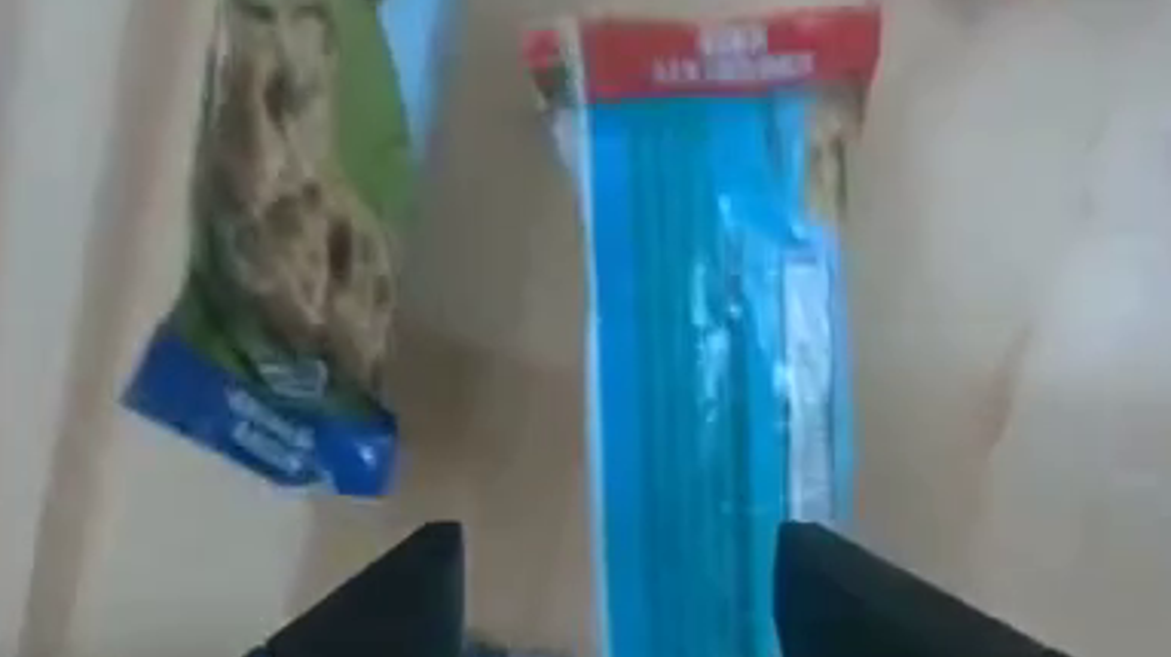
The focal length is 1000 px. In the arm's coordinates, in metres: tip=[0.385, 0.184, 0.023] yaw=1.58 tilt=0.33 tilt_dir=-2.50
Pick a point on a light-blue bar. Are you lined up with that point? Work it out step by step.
Light-blue bar: at (723, 359)
Going straight down, the gripper lands at: (631, 538)
Error right in the image ≈ 0.010 m
Error up in the image ≈ 0.022 m
Image right, in the arm's axes = (cos(yaw), sin(yaw)) = (cos(1.58), sin(1.58)) = (-0.009, 1.000)
Image up, in the arm's axes = (-sin(yaw), cos(yaw)) = (-1.000, -0.009)
Move = error right · image right + error up · image up = 0.010 · (-0.009, 1.000) + 0.022 · (-1.000, -0.009) = (-0.022, 0.010) m
Target = tip + move = (0.385, 0.184) + (-0.022, 0.010) = (0.363, 0.194) m
Distance to move = √((-0.022)² + 0.010²) = 0.024 m
Lined up (within 0.02 m)? 0.024 ≥ 0.02, so no
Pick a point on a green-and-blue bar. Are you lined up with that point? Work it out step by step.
Green-and-blue bar: at (295, 233)
Going straight down, the gripper lands at: (631, 538)
Error right in the image ≈ -0.044 m
Error up in the image ≈ 0.037 m
Image right, in the arm's axes = (cos(yaw), sin(yaw)) = (cos(1.58), sin(1.58)) = (-0.009, 1.000)
Image up, in the arm's axes = (-sin(yaw), cos(yaw)) = (-1.000, -0.009)
Move = error right · image right + error up · image up = -0.044 · (-0.009, 1.000) + 0.037 · (-1.000, -0.009) = (-0.037, -0.044) m
Target = tip + move = (0.385, 0.184) + (-0.037, -0.044) = (0.348, 0.140) m
Distance to move = √((-0.037)² + (-0.044)²) = 0.057 m
Lined up (within 0.02 m)? 0.057 ≥ 0.02, so no
